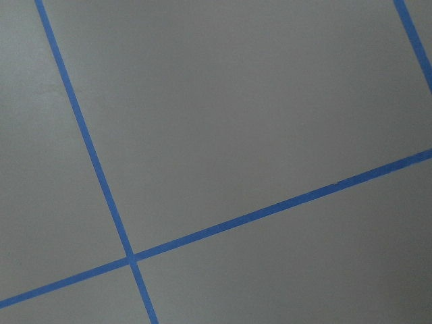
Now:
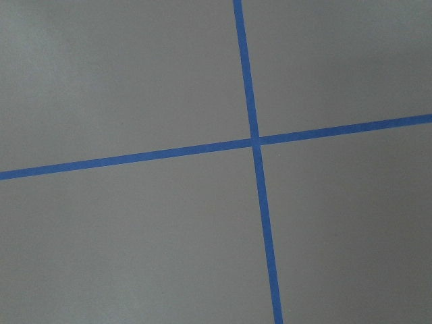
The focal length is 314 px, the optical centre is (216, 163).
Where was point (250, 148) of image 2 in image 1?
[128, 266]
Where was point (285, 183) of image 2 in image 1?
[167, 291]
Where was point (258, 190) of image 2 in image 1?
[145, 301]
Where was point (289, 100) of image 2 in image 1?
[152, 215]
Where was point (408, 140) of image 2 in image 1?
[266, 229]
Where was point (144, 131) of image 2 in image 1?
[40, 267]
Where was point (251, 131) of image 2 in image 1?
[126, 249]
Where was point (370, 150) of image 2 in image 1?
[235, 245]
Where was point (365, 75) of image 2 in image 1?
[213, 176]
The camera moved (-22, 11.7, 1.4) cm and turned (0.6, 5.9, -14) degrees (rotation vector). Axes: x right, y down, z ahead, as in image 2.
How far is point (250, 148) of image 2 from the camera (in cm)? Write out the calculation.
In image 1: (128, 266)
Lens distortion: small
Without the rotation = (128, 266) rotated by (-0.6, -5.9, 14) degrees = (68, 244)
Parallax in x = 68 − 250 = -182 px
Pixels from centre = 68 − 216 = -148 px
Depth = (focal length × move right − pixels from centre × move ahead) ÷ parallax = (314 × (-22) − (-148) × 1.4) ÷ (-182) = (-6908 − (-207.2)) ÷ (-182) = -6700.8 ÷ (-182) = 36.8 cm
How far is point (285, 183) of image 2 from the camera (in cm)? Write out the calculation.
In image 1: (167, 291)
Lens distortion: small
Without the rotation = (167, 291) rotated by (-0.6, -5.9, 14) degrees = (102, 278)
Parallax in x = 102 − 285 = -183 px
Pixels from centre = 102 − 216 = -114 px
Depth = (focal length × move right − pixels from centre × move ahead) ÷ parallax = (314 × (-22) − (-114) × 1.4) ÷ (-183) = (-6908 − (-159.6)) ÷ (-183) = -6748.4 ÷ (-183) = 36.9 cm
